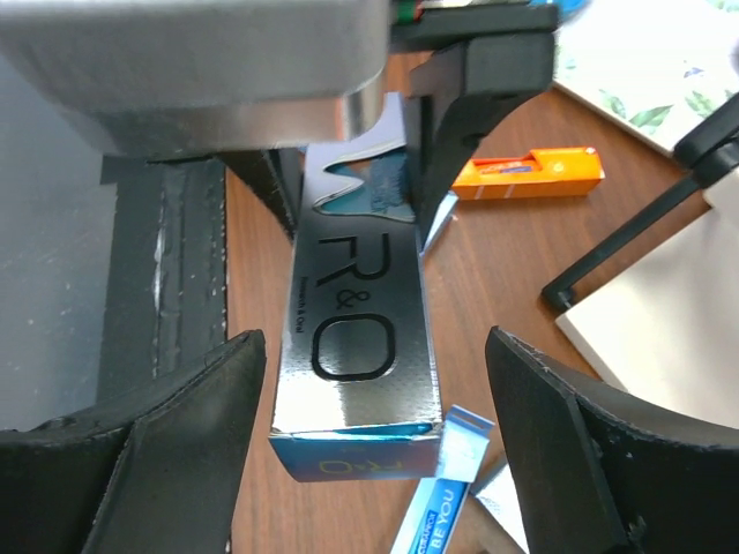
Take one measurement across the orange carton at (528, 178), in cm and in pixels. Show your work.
Real span: about 4.4 cm
Endpoints: (527, 154), (529, 198)
Span in pixels = sqrt((529 - 527)^2 + (198 - 154)^2) = 44 px
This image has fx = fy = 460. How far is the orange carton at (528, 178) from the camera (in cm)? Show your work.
Depth = focal length * real span / span in pixels = 460 * 4.4 / 44 = 46.0 cm
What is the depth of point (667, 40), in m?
0.53
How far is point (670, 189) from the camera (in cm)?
34.2
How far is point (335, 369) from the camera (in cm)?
13.2
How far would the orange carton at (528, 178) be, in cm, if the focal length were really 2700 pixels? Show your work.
Depth = focal length * real span / span in pixels = 2700 * 4.4 / 44 = 270.0 cm
